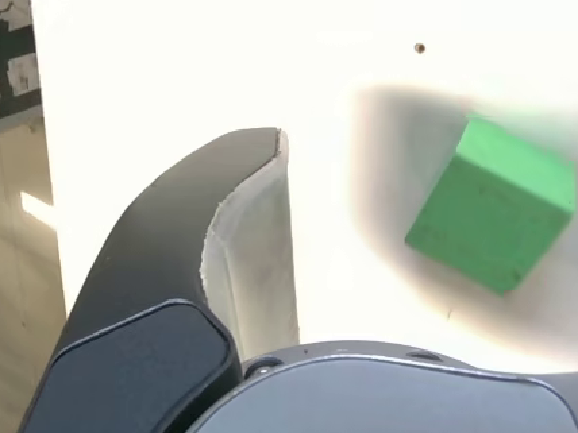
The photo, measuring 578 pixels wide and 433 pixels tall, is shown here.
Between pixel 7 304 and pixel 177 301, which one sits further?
pixel 7 304

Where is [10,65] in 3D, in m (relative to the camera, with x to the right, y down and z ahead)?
(-0.590, -0.320, 1.083)

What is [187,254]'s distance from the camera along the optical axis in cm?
8.2

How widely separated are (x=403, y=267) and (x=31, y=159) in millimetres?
1518

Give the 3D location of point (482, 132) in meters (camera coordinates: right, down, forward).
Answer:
(0.068, -0.030, 0.184)

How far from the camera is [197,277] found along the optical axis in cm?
7.8

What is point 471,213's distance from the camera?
178 millimetres

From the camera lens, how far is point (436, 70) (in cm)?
19.2

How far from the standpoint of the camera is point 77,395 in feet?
0.218

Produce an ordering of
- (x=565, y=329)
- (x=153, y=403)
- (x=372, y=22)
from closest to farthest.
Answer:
(x=153, y=403) < (x=372, y=22) < (x=565, y=329)

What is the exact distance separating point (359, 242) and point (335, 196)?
24 mm

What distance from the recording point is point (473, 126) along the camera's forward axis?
186 mm

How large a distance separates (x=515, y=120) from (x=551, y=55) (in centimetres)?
2.5

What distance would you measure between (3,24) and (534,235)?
45.87 inches

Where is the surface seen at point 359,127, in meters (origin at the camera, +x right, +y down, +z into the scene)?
(0.029, -0.037, 0.215)

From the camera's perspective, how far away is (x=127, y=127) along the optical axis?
10.70 inches

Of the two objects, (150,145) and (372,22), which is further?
(150,145)

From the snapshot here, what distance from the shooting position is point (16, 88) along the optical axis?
3.668ft

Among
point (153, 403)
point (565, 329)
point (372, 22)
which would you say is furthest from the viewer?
point (565, 329)

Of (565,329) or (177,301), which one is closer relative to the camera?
(177,301)

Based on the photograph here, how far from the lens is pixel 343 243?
0.809 ft

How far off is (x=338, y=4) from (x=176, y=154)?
114mm

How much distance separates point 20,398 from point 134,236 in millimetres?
2566
